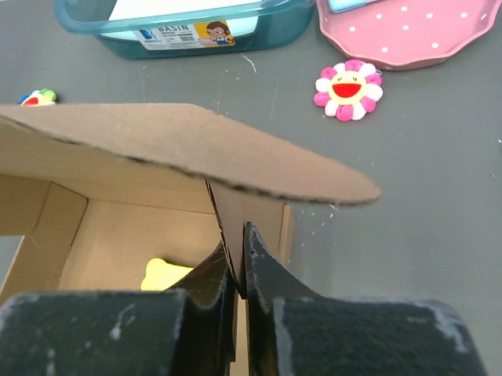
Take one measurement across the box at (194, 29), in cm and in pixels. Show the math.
Real size ≈ 29.8 cm
Edge pixels: (66, 29), (304, 29)
Apparent size = 304 − 66 = 238 px
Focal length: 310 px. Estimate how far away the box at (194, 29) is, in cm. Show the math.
Distance = focal length × real size ÷ apparent size = 310 × 29.8 ÷ 238 = 38.8 cm
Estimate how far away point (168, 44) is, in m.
0.39
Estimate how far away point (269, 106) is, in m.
0.37
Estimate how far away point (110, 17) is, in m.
0.42
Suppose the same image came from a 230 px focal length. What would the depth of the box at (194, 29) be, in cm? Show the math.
Distance = focal length × real size ÷ apparent size = 230 × 29.8 ÷ 238 = 28.8 cm
